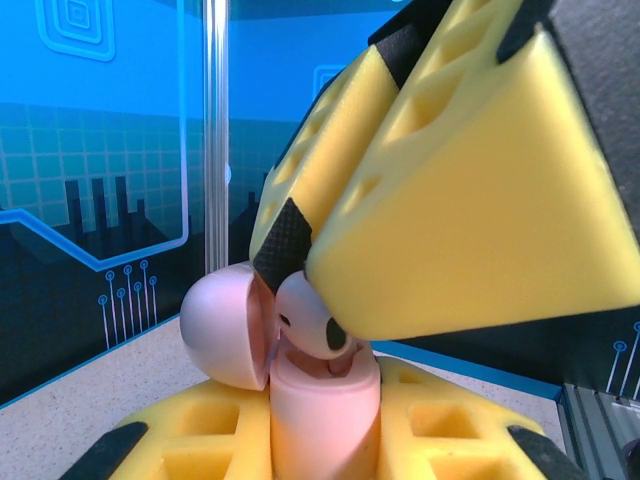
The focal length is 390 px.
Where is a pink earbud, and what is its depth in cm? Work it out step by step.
Position in the image: (310, 327)
Edges: (281, 285), (334, 358)
Apparent size = √((334 − 281)² + (358 − 285)²) = 90 px
Physical size ≈ 1.5 cm
Depth = focal length × physical size / apparent size = 390 × 1.5 / 90 = 6.5 cm
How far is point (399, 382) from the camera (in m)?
0.074
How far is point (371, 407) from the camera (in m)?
0.063
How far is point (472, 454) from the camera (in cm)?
5.3
